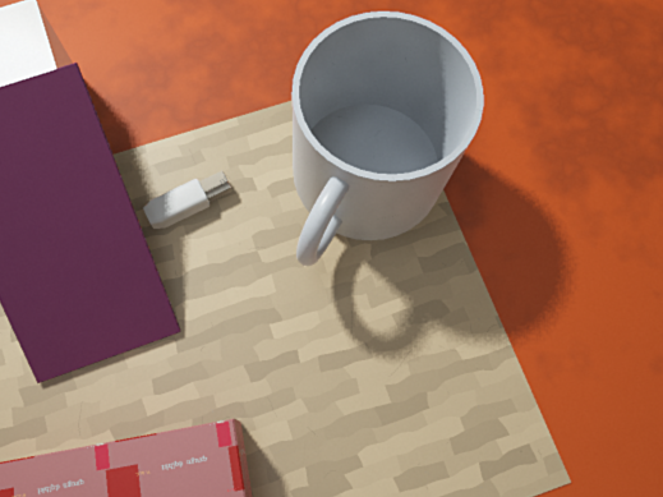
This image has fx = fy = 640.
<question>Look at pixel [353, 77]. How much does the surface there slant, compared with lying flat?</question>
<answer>90 degrees</answer>
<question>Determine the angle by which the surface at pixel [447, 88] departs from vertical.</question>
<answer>0 degrees</answer>
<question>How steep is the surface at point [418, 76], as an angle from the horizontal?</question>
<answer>90 degrees</answer>
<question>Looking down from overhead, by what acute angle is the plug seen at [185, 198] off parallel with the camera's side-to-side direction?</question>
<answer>29 degrees</answer>
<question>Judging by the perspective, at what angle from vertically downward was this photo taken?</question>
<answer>17 degrees</answer>
